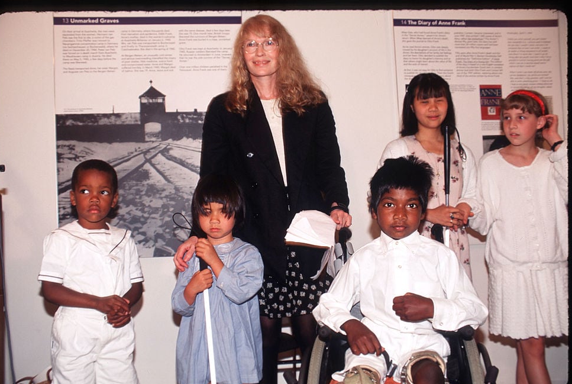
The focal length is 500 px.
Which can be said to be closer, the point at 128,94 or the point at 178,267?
the point at 178,267

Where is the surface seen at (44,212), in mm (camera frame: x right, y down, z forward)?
(-1889, 157, 3902)

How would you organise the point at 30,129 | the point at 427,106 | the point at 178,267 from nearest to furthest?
the point at 178,267 < the point at 427,106 < the point at 30,129

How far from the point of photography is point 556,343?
4142 millimetres

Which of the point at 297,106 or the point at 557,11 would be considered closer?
the point at 297,106

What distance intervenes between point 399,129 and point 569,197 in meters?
1.38

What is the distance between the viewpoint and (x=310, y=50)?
13.4 feet

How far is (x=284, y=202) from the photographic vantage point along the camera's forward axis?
2.89 meters

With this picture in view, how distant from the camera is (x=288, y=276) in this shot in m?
2.84

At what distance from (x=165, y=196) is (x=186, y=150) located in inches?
15.8

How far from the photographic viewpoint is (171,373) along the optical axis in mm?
3952

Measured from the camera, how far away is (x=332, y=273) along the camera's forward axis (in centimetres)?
283

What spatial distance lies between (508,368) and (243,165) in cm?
291

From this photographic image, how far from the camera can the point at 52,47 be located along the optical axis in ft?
13.0

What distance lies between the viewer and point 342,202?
2.91m

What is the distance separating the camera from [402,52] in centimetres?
413

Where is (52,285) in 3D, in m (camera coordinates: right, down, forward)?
(-1.35, 0.54, 2.89)

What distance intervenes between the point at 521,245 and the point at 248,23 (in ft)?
7.59

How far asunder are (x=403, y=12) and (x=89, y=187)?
9.34ft

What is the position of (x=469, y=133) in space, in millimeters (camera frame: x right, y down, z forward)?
(1551, -494, 4191)

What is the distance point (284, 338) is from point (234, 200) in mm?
1163

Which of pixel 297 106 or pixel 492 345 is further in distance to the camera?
pixel 492 345

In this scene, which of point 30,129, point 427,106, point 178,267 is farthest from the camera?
point 30,129
